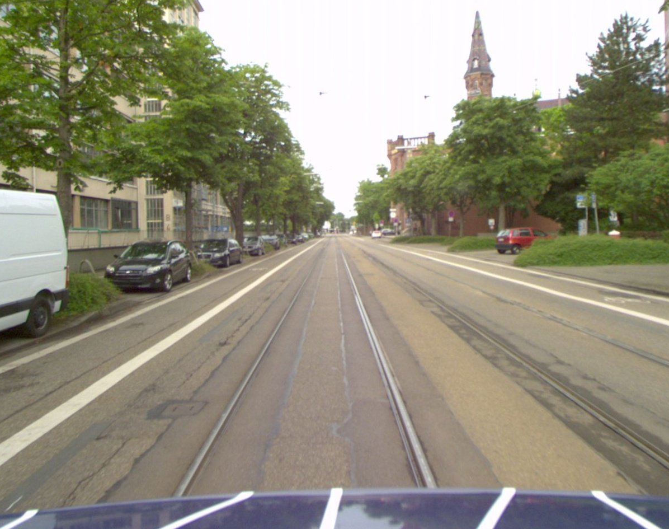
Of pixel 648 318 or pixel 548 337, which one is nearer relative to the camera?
pixel 548 337

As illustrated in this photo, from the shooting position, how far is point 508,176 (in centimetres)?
3083

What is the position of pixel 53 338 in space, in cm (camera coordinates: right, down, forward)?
(-484, 126, 890)

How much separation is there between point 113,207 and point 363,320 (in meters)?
39.3

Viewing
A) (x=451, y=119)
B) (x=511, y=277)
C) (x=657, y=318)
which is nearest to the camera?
(x=657, y=318)

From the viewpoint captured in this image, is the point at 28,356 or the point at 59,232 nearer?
the point at 28,356

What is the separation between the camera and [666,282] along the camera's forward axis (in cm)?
1414

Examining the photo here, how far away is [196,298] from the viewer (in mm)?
14035

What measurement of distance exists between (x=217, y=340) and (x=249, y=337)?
53 centimetres

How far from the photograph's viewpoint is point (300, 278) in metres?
17.9

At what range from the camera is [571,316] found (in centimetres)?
953

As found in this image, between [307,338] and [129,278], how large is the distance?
8.13 meters

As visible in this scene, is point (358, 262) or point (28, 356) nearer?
point (28, 356)

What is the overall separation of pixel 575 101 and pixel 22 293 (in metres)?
33.7

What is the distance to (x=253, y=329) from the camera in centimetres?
892

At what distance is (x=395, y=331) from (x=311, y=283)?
7889mm

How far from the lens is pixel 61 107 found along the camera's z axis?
1098 centimetres

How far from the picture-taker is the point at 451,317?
966 centimetres

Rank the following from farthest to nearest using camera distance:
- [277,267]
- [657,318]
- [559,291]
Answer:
[277,267] > [559,291] > [657,318]

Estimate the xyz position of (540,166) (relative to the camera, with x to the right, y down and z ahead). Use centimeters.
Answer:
(1370, -656, 3352)

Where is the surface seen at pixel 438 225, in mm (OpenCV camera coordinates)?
(14302, -5474, 69522)

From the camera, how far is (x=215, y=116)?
20127 millimetres

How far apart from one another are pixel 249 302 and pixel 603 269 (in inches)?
506
